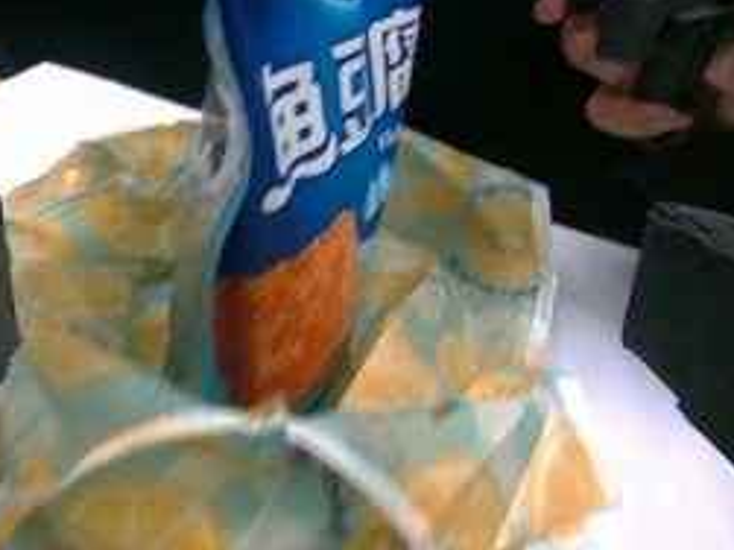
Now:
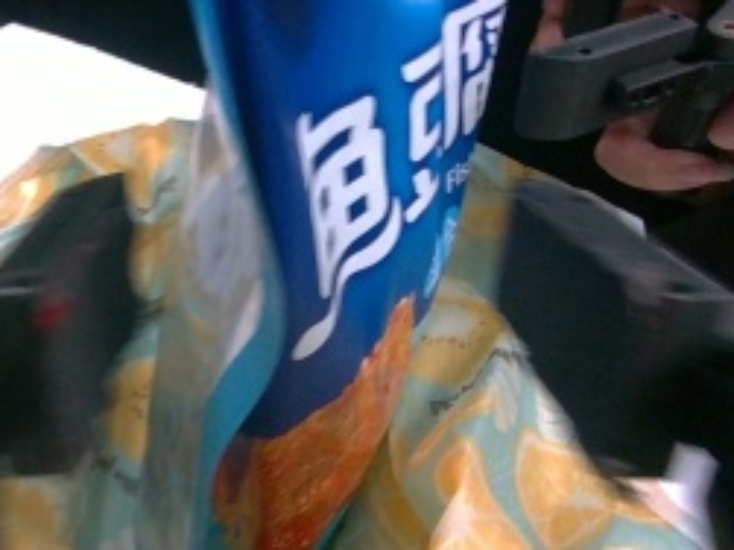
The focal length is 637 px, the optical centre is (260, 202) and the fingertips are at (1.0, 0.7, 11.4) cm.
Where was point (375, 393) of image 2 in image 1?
[327, 276]
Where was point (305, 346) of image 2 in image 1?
[269, 204]
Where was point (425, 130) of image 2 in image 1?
[352, 92]
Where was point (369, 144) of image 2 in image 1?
[311, 93]
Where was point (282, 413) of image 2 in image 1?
[256, 255]
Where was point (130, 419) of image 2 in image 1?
[152, 348]
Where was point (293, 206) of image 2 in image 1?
[259, 115]
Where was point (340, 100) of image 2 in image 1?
[290, 61]
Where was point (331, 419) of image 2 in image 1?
[293, 278]
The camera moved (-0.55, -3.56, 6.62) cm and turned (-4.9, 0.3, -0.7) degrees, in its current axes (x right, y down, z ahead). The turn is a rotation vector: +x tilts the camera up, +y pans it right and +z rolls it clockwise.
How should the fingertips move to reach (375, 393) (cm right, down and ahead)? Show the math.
Same point in image 1: (327, 276)
Lens distortion: small
Corrected for the turn = (327, 276) rotated by (4.9, -0.3, 0.7) degrees = (323, 222)
Parallax in y = 222 - 393 = -171 px
Pixels from centre = 222 - 202 = 20 px
Depth = (focal length * move down - pixels from centre * move ahead) / parallax = (637 * (-3.56) - 20 * 6.62) / (-171) = (-2267.72 - 132.4) / (-171) = -2400.12 / (-171) = 14.0 cm
Right of the camera = (x - centre x) * depth / focal length = (375 - 260) * 14.0 / 637 = 2.5 cm
Down from the camera = (y - centre y) * depth / focal length = (393 - 202) * 14.0 / 637 = 4.2 cm
Offset = (right, down, depth) - fingertips = (2.5, 4.2, 14.0) - (1.0, 0.7, 11.4) = (1.5, 3.5, 2.6) cm
Would closing now pinch that exact spot? no
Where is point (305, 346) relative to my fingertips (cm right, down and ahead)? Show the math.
Same point in image 1: (269, 204)
Lens distortion: small
Corrected for the turn = (269, 204) rotated by (4.9, -0.3, 0.7) degrees = (266, 149)
Parallax in y = 149 - 346 = -197 px
Pixels from centre = 149 - 202 = -53 px
Depth = (focal length * move down - pixels from centre * move ahead) / parallax = (637 * (-3.56) - (-53) * 6.62) / (-197) = (-2267.72 - (-350.86)) / (-197) = -1916.86 / (-197) = 9.7 cm
Right of the camera = (x - centre x) * depth / focal length = (305 - 260) * 9.7 / 637 = 0.7 cm
Down from the camera = (y - centre y) * depth / focal length = (346 - 202) * 9.7 / 637 = 2.2 cm
Offset = (right, down, depth) - fingertips = (0.7, 2.2, 9.7) - (1.0, 0.7, 11.4) = (-0.3, 1.5, -1.7) cm
Would closing now pinch that exact spot? yes
